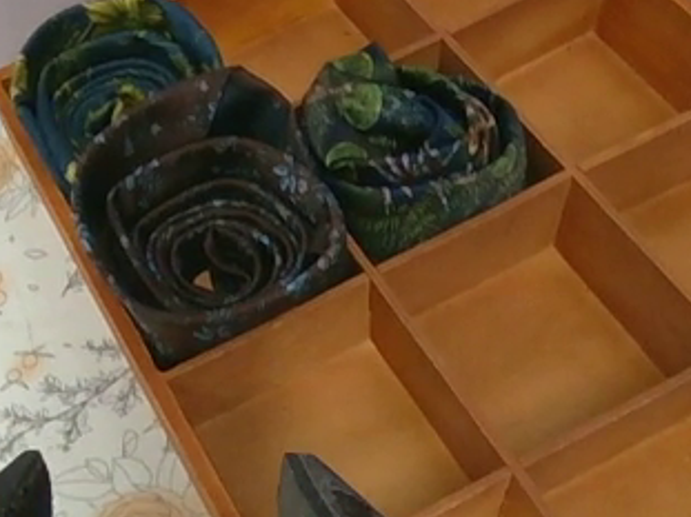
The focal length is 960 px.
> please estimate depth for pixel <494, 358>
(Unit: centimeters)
37.7 cm
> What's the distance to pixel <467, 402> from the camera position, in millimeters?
320 mm
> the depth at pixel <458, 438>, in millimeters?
342 mm
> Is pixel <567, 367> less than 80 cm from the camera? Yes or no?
yes
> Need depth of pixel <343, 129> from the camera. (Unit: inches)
13.9 in
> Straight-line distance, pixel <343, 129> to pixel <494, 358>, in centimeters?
10.4 cm
